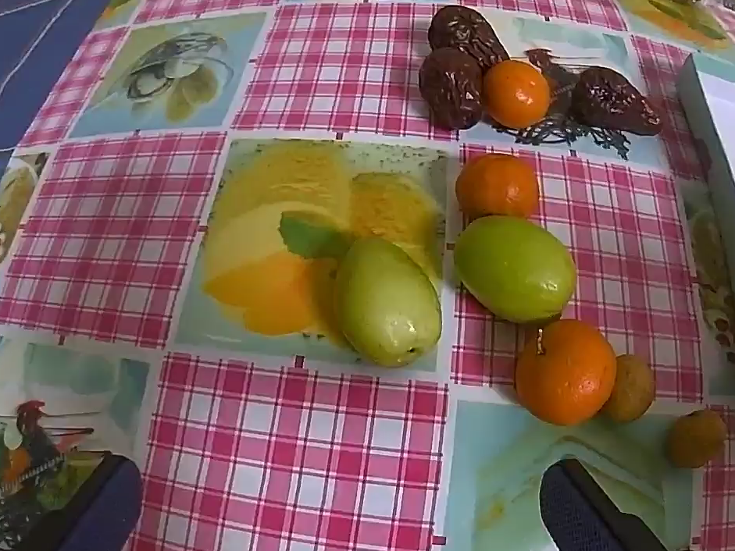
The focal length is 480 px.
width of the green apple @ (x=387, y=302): 0.045 m
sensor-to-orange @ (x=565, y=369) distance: 0.153 m
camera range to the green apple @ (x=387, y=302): 0.165 m
